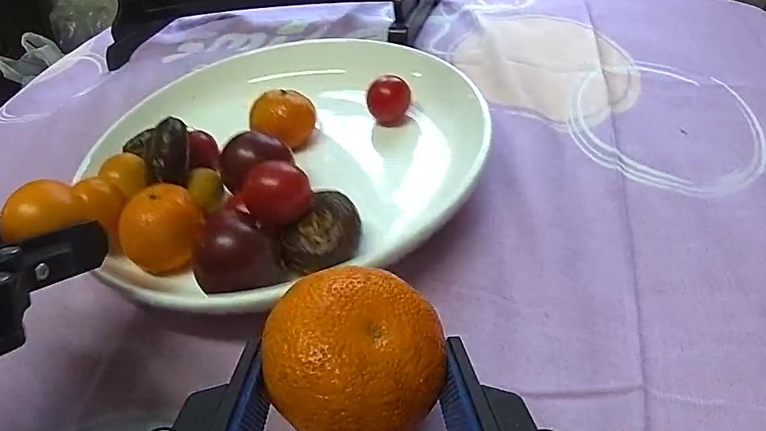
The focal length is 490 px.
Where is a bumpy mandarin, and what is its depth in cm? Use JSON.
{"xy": [354, 356], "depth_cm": 10.0}
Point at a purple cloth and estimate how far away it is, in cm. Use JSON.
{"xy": [713, 256], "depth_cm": 19.9}
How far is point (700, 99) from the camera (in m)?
0.282
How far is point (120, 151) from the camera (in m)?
0.314
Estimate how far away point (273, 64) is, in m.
0.367
